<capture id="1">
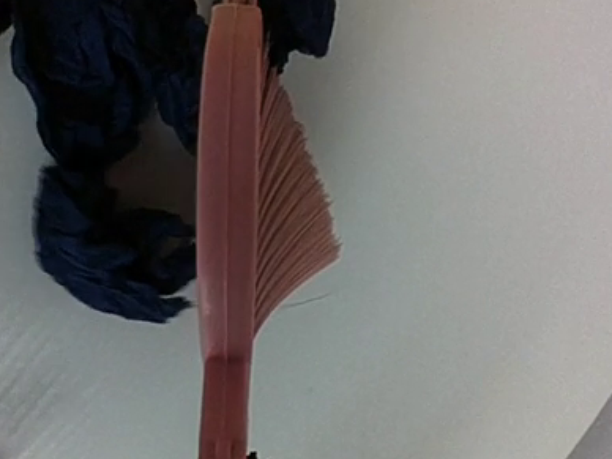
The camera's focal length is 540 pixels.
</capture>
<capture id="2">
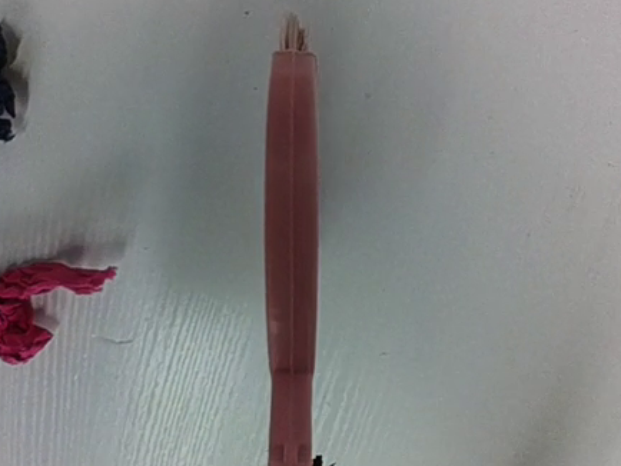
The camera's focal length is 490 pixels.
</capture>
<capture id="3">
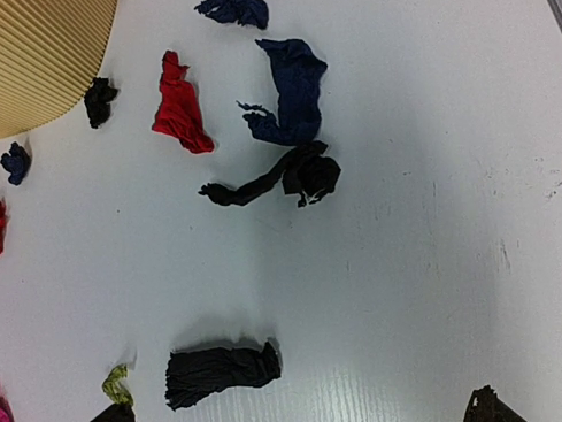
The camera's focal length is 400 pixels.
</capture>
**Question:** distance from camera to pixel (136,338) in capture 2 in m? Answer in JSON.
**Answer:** {"estimate_m": 0.215}

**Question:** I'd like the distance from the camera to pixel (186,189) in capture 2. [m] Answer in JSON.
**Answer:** {"estimate_m": 0.212}

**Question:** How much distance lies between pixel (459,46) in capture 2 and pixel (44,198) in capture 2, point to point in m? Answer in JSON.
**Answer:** {"estimate_m": 0.209}

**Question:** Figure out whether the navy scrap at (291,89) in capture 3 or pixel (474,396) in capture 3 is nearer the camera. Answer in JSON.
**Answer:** {"estimate": "pixel (474,396) in capture 3"}

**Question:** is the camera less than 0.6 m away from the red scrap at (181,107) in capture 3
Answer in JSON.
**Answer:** {"estimate": true}

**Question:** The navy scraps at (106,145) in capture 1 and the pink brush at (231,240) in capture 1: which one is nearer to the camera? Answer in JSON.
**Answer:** {"estimate": "pink brush"}

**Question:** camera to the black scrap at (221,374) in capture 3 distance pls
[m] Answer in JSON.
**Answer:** {"estimate_m": 0.234}

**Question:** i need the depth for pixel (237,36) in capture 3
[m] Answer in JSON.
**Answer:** {"estimate_m": 0.295}

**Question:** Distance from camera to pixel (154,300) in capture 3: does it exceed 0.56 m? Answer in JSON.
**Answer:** {"estimate": false}

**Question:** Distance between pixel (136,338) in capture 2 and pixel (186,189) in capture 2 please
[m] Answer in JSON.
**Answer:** {"estimate_m": 0.073}

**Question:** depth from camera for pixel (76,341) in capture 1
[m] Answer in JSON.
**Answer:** {"estimate_m": 0.168}

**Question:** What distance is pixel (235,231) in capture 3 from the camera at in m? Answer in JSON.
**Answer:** {"estimate_m": 0.263}

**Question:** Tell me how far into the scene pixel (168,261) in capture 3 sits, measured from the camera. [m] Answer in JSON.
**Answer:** {"estimate_m": 0.271}

